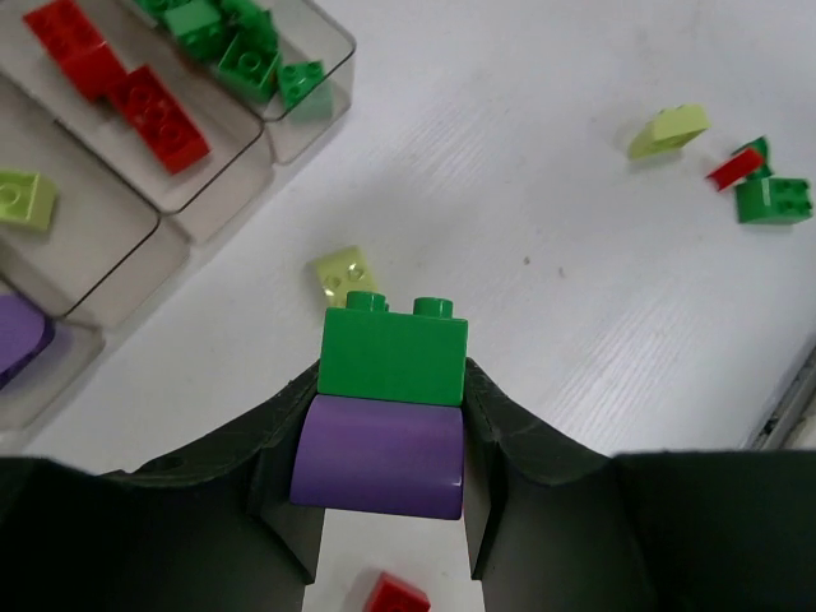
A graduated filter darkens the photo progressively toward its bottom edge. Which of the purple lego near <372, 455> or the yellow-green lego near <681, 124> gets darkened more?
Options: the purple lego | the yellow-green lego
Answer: the purple lego
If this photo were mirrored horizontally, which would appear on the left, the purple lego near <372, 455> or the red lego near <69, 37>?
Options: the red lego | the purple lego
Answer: the purple lego
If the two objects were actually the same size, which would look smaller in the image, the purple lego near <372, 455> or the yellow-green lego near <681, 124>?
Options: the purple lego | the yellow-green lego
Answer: the yellow-green lego
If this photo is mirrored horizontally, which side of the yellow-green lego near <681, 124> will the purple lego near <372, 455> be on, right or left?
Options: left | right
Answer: right
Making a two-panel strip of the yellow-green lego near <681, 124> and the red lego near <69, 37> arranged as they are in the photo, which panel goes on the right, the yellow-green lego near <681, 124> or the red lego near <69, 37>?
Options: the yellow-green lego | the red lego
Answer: the yellow-green lego
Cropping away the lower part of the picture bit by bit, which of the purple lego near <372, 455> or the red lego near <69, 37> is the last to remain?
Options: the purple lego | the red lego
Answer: the red lego
